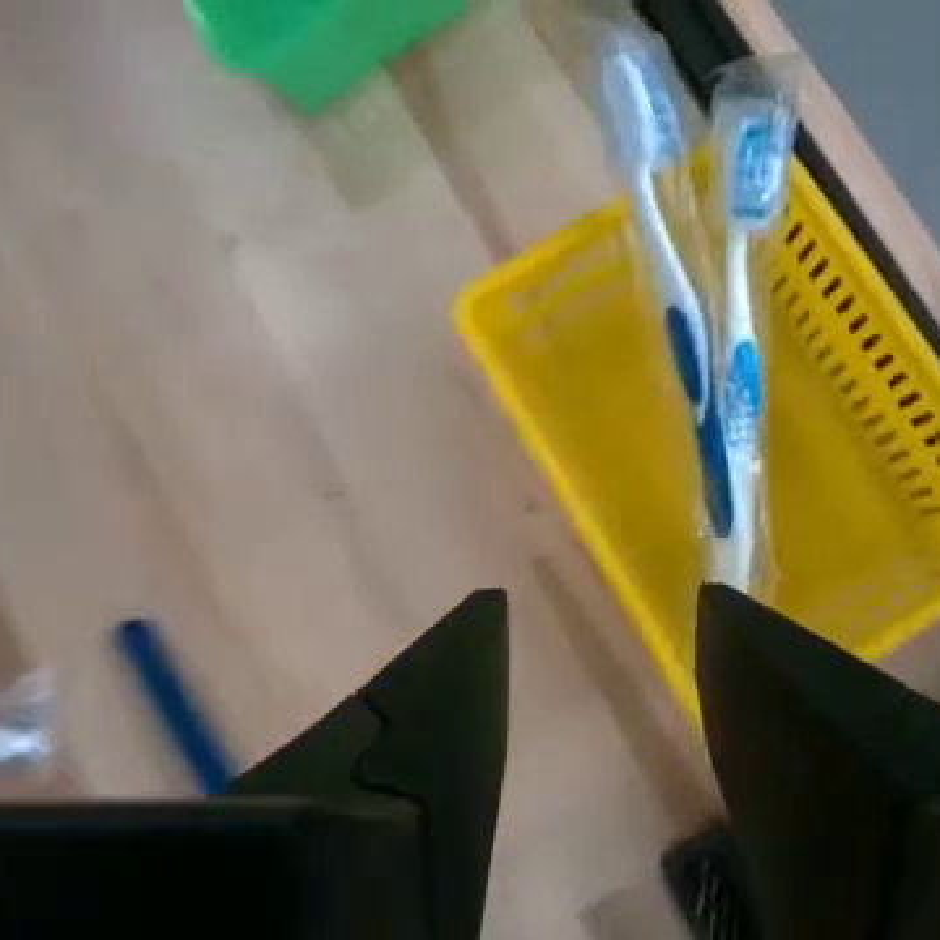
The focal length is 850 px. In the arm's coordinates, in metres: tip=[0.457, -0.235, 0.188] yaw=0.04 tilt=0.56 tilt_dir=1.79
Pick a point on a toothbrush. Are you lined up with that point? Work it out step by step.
Toothbrush: at (641, 116)
Where the gripper would land: (624, 625)
Offset right in the picture ≈ 0.008 m
Offset up in the picture ≈ 0.139 m
Picture right, in the arm's axes = (cos(yaw), sin(yaw)) = (cos(0.04), sin(0.04)) = (0.999, 0.040)
Picture up, in the arm's axes = (-sin(yaw), cos(yaw)) = (-0.040, 0.999)
Move = offset right × picture right + offset up × picture up = 0.008 × (0.999, 0.040) + 0.139 × (-0.040, 0.999) = (0.002, 0.139) m
Target = tip + move = (0.457, -0.235) + (0.002, 0.139) = (0.459, -0.096) m
Distance to move = √(0.002² + 0.139²) = 0.139 m
Lined up (within 0.02 m)? 0.139 ≥ 0.02, so no
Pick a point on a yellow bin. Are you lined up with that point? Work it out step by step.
Yellow bin: at (909, 520)
Where the gripper would land: (624, 625)
Offset right in the picture ≈ 0.094 m
Offset up in the picture ≈ 0.034 m
Picture right, in the arm's axes = (cos(yaw), sin(yaw)) = (cos(0.04), sin(0.04)) = (0.999, 0.040)
Picture up, in the arm's axes = (-sin(yaw), cos(yaw)) = (-0.040, 0.999)
Move = offset right × picture right + offset up × picture up = 0.094 × (0.999, 0.040) + 0.034 × (-0.040, 0.999) = (0.093, 0.038) m
Target = tip + move = (0.457, -0.235) + (0.093, 0.038) = (0.550, -0.197) m
Distance to move = √(0.093² + 0.038²) = 0.100 m
Lined up (within 0.02 m)? 0.100 ≥ 0.02, so no
